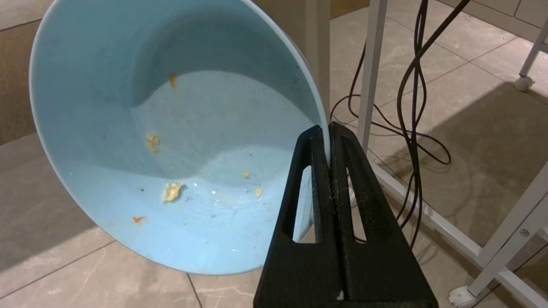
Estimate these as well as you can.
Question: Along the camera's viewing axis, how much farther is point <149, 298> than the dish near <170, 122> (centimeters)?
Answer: approximately 62 cm

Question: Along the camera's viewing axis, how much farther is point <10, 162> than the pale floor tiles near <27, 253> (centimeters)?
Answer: approximately 24 cm

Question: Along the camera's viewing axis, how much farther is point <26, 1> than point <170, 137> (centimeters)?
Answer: approximately 200 cm

